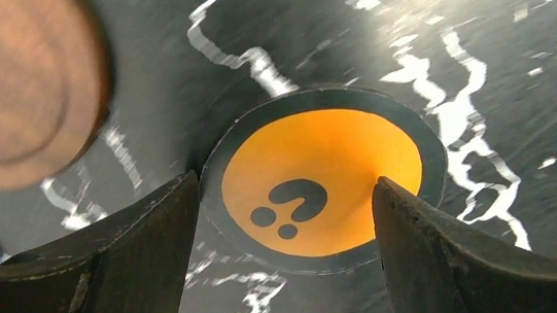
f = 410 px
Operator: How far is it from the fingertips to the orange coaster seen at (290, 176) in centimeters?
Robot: 0.4 centimeters
